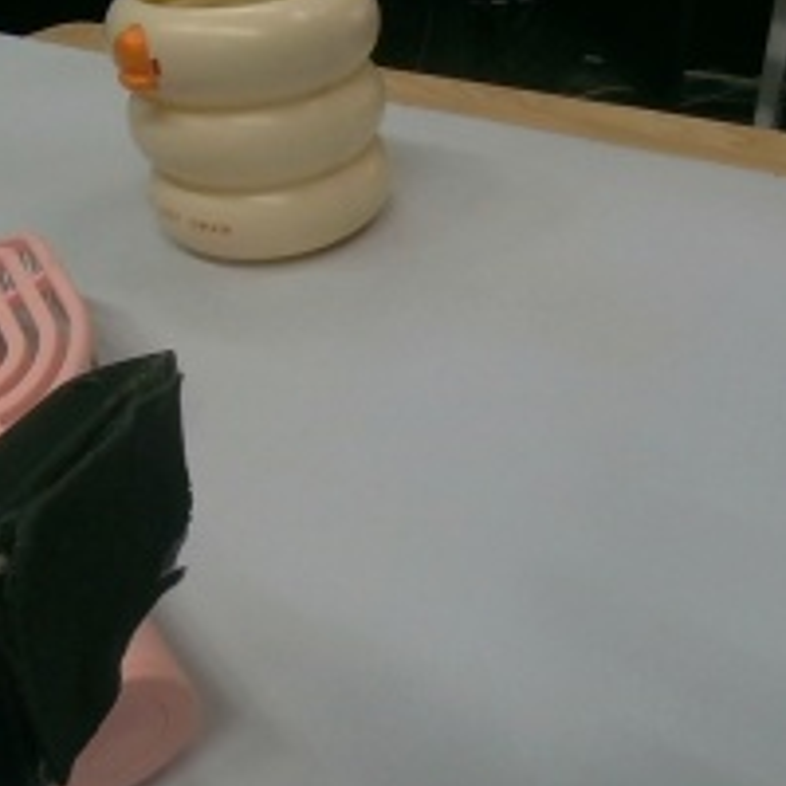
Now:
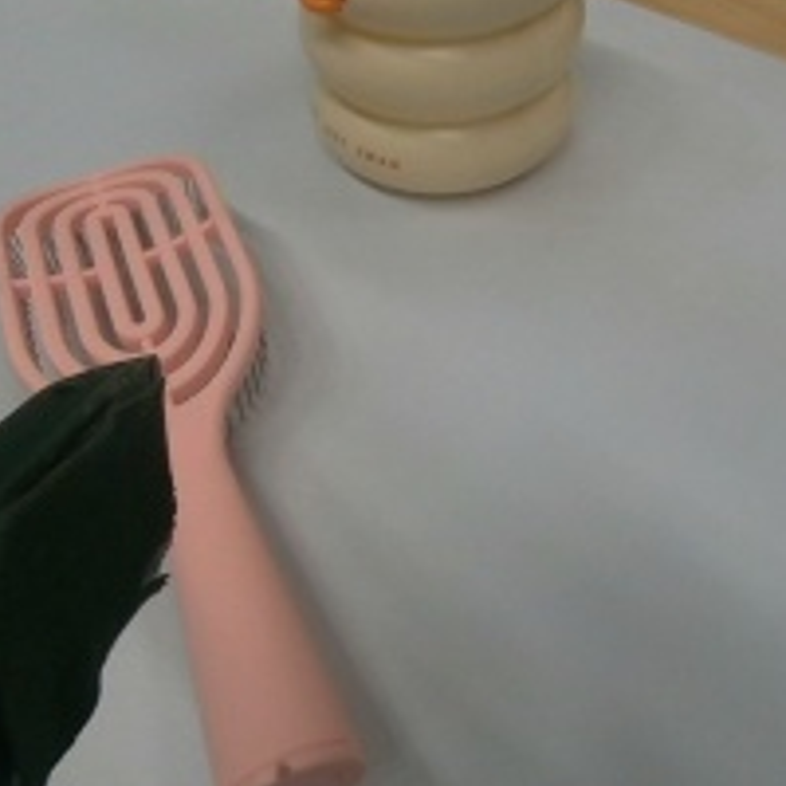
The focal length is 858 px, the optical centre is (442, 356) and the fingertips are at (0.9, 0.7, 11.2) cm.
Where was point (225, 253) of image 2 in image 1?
[58, 299]
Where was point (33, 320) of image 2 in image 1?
out of view
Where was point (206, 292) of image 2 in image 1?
[36, 330]
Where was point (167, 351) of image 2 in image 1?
out of view
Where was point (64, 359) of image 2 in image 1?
out of view
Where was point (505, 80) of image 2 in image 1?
[316, 142]
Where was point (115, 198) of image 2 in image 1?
out of view
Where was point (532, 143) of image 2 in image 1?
[353, 206]
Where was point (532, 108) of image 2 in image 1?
[348, 170]
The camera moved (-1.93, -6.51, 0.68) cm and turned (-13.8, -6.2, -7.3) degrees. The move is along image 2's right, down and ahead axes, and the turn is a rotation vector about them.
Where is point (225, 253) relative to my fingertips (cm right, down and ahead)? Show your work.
Match in image 1: (58, 299)
Lens distortion: small
With the camera's turn undone = (58, 299) rotated by (13.8, 6.2, 7.3) degrees = (172, 47)
Parallax in y = 47 - 253 = -206 px
Pixels from centre = 47 - 356 = -309 px
Depth = (focal length × move down - pixels from centre × move ahead) / parallax = (858 × (-6.51) - (-309) × 0.68) / (-206) = (-5585.58 - (-210.12)) / (-206) = -5375.46 / (-206) = 26.1 cm
Right of the camera = (x - centre x) × depth / focal length = (225 - 442) × 26.1 / 858 = -6.6 cm
Down from the camera = (y - centre y) × depth / focal length = (253 - 356) × 26.1 / 858 = -3.1 cm
From the fingertips = (right, down, depth) - fingertips = (-6.6, -3.1, 26.1) - (0.9, 0.7, 11.2) = (-7.5, -3.8, 14.9) cm
Between the fingers? no
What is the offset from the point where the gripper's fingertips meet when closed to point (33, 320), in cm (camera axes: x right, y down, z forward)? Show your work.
Match in image 1: out of view, so can't triangulate
Depth ≈ 24.8 cm
Right of the camera = (x - centre x) × depth / focal length = (33 - 442) × 24.8 / 858 = -11.8 cm
Down from the camera = (y - centre y) × depth / focal length = (320 - 356) × 24.8 / 858 = -1.0 cm
From the fingertips = (right, down, depth) - fingertips = (-11.8, -1.0, 24.8) - (0.9, 0.7, 11.2) = (-12.7, -1.7, 13.6) cm
Between the fingers? no
